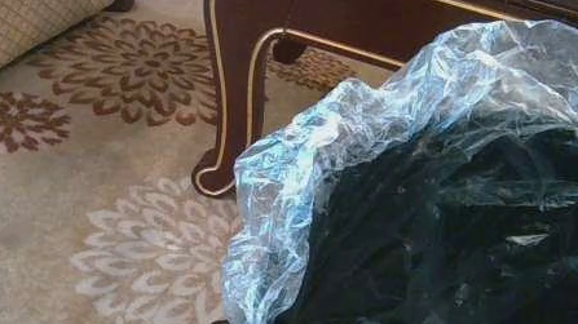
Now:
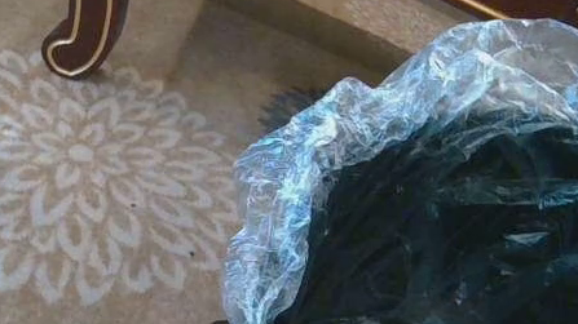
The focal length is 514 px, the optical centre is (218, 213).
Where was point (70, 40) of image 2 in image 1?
[216, 167]
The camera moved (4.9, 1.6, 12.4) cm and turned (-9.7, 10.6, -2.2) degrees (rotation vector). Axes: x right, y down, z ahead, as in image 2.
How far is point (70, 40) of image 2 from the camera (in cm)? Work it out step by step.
Same point in image 1: (216, 167)
Lens distortion: small
Without the rotation = (216, 167) rotated by (9.7, -10.6, 2.2) degrees = (122, 73)
Disparity in x = 122 - 70 = 52 px
Pixels from centre = 122 - 218 = -96 px
Depth = (focal length * move right - pixels from centre * move ahead) / disparity = (514 * 4.9 - (-96) * 12.4) / 52 = (2518.6 - (-1190.4)) / 52 = 3709 / 52 = 71.3 cm
